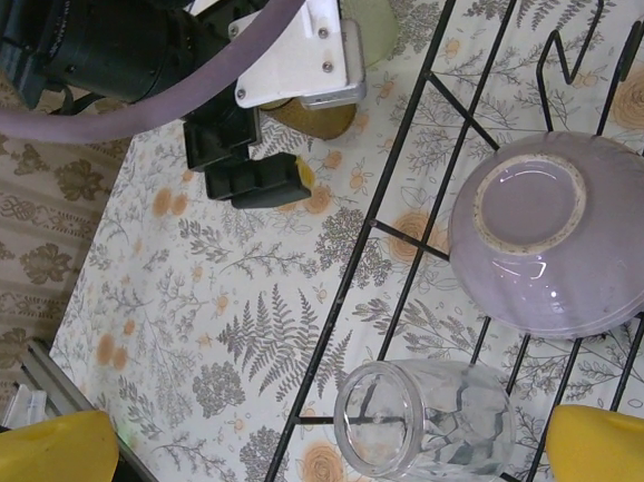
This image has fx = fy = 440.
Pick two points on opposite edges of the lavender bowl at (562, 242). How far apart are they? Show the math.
Actual size ≈ 10.6 cm
Opposite edges: (564, 131), (564, 338)
Size in pixels = 338 − 131 = 207 px
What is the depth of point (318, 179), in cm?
41.1
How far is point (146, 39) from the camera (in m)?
0.21
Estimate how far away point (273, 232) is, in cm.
42.8
